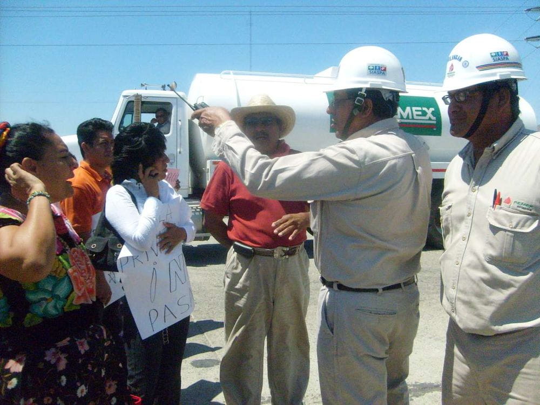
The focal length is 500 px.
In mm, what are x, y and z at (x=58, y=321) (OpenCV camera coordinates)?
(-811, 455, 1900)

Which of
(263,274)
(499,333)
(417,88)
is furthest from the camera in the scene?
(417,88)

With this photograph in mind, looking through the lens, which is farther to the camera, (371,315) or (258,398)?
(258,398)

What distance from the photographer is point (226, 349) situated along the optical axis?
3086 mm

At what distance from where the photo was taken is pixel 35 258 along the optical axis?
1.71 meters

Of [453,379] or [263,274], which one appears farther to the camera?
[263,274]

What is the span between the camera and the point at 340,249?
6.50 ft

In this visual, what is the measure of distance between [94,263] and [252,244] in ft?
3.10

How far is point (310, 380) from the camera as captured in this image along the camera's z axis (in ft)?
12.4

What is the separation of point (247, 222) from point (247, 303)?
0.50m

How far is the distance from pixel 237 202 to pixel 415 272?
1.37m

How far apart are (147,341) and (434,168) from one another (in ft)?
26.1

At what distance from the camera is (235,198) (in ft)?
10.4

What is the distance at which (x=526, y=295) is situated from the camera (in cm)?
179

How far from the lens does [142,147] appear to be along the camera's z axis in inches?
107

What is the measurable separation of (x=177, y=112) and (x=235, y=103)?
38.9 inches

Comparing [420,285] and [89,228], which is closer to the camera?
[89,228]

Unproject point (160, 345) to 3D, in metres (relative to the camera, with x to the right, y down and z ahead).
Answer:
(-0.58, 0.75, 2.62)

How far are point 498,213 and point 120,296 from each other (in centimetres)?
210

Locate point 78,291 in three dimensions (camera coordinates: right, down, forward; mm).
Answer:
(-760, 355, 1968)

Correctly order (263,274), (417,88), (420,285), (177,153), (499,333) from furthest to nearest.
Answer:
(417,88) → (177,153) → (420,285) → (263,274) → (499,333)

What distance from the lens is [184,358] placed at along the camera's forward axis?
4.25 metres

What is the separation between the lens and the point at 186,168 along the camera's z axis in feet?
27.3
